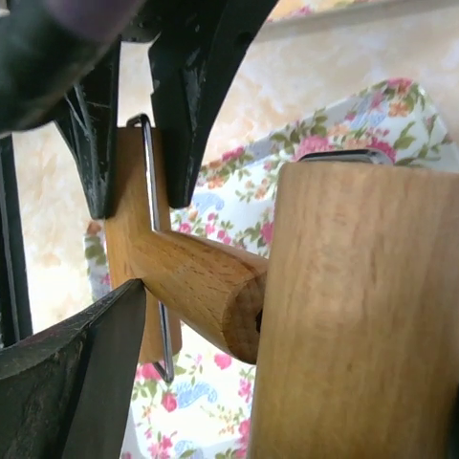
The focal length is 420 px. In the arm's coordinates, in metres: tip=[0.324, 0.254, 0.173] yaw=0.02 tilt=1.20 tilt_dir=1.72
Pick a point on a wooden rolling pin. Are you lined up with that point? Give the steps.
Wooden rolling pin: pixel (206, 276)
Spot straight below the gripper: (233, 289)
Offset right in the picture: about 0.005 m (measured parallel to the ground, though from here the point appears left of the landing spot)
Offset up in the picture: about -0.004 m
Picture right, in the arm's axes = (cos(yaw), sin(yaw)) = (cos(0.02), sin(0.02)) = (1.000, 0.020)
Picture up, in the arm's axes = (-sin(yaw), cos(yaw)) = (-0.020, 1.000)
Move = offset right * picture right + offset up * picture up = 0.005 * (1.000, 0.020) + (-0.004) * (-0.020, 1.000) = (0.005, -0.004) m
Goal = tip + move = (0.324, 0.254) + (0.005, -0.004) = (0.329, 0.250) m
Distance to move = sqrt(0.005^2 + (-0.004)^2) = 0.006 m
Lined up (within 0.02 m)? 0.006 < 0.02, so yes
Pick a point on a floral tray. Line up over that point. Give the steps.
Floral tray: pixel (188, 421)
Spot straight below the gripper: (233, 289)
Offset right in the picture: about -0.089 m
Offset up in the picture: about -0.066 m
Picture right, in the arm's axes = (cos(yaw), sin(yaw)) = (cos(0.02), sin(0.02)) = (1.000, 0.020)
Picture up, in the arm's axes = (-sin(yaw), cos(yaw)) = (-0.020, 1.000)
Move = offset right * picture right + offset up * picture up = -0.089 * (1.000, 0.020) + (-0.066) * (-0.020, 1.000) = (-0.088, -0.068) m
Goal = tip + move = (0.324, 0.254) + (-0.088, -0.068) = (0.236, 0.186) m
Distance to move = sqrt((-0.088)^2 + (-0.068)^2) = 0.111 m
Lined up to begin with (within 0.02 m)? 0.111 >= 0.02, so no
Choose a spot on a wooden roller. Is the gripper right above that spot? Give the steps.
Wooden roller: pixel (380, 225)
Spot straight below the gripper: (233, 289)
Offset right in the picture: about 0.050 m
Offset up in the picture: about -0.006 m (measured parallel to the ground, though from here the point appears above the landing spot)
Picture right, in the arm's axes = (cos(yaw), sin(yaw)) = (cos(0.02), sin(0.02)) = (1.000, 0.020)
Picture up, in the arm's axes = (-sin(yaw), cos(yaw)) = (-0.020, 1.000)
Move = offset right * picture right + offset up * picture up = 0.050 * (1.000, 0.020) + (-0.006) * (-0.020, 1.000) = (0.050, -0.005) m
Goal = tip + move = (0.324, 0.254) + (0.050, -0.005) = (0.374, 0.249) m
Distance to move = sqrt(0.050^2 + (-0.005)^2) = 0.050 m
Lined up (within 0.02 m)? 0.050 >= 0.02, so no
